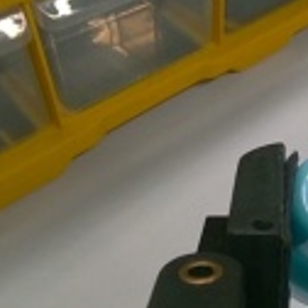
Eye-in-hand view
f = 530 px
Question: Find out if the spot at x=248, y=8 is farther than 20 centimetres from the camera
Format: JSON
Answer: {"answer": true}

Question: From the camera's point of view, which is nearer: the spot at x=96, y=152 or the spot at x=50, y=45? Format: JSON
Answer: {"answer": "spot at x=50, y=45"}

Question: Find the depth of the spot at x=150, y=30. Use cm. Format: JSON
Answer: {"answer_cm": 32.5}

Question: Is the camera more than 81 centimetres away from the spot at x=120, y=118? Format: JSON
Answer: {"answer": false}

